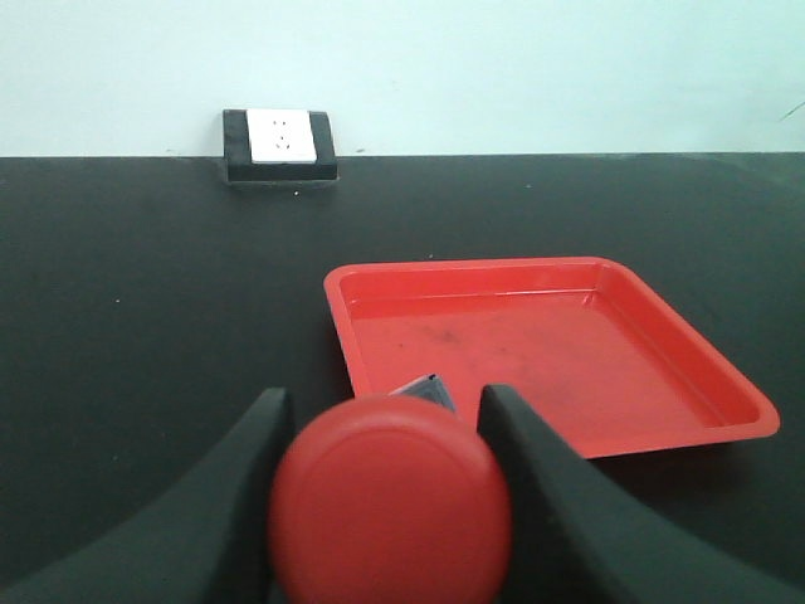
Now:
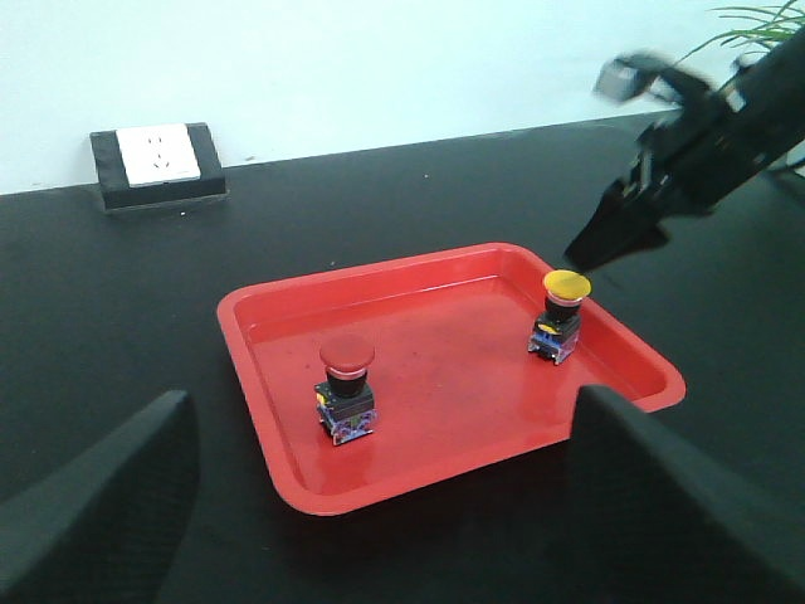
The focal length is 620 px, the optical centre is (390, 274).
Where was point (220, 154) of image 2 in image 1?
[335, 142]
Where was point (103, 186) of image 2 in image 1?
[229, 160]
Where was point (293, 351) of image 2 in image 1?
[389, 330]
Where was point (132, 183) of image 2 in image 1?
[255, 159]
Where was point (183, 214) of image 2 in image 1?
[296, 194]
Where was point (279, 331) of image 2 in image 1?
[378, 310]
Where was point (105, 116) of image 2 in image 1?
[235, 95]
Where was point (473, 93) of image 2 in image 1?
[586, 111]
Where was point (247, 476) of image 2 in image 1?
hidden
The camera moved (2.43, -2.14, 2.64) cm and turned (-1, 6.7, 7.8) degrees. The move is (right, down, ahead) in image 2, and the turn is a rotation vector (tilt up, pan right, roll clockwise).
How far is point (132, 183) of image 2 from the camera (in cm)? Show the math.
Same point in image 1: (255, 159)
Lens distortion: small
With the camera's turn undone = (255, 159) rotated by (1, -6.7, -7.8) degrees = (160, 169)
Shift in x = 160 − 132 = 28 px
Pixels from centre = 160 − 390 = -230 px
Depth = (focal length × move right − pixels from centre × move ahead) ÷ shift = (620 × 2.43 − (-230) × 2.64) ÷ 28 = (1506.6 − (-607.2)) ÷ 28 = 2113.8 ÷ 28 = 75.5 cm
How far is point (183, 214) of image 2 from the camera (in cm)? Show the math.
Same point in image 1: (296, 194)
Lens distortion: small
With the camera's turn undone = (296, 194) rotated by (1, -6.7, -7.8) degrees = (209, 200)
Shift in x = 209 − 183 = 26 px
Pixels from centre = 209 − 390 = -181 px
Depth = (focal length × move right − pixels from centre × move ahead) ÷ shift = (620 × 2.43 − (-181) × 2.64) ÷ 26 = (1506.6 − (-477.84)) ÷ 26 = 1984.44 ÷ 26 = 76.3 cm
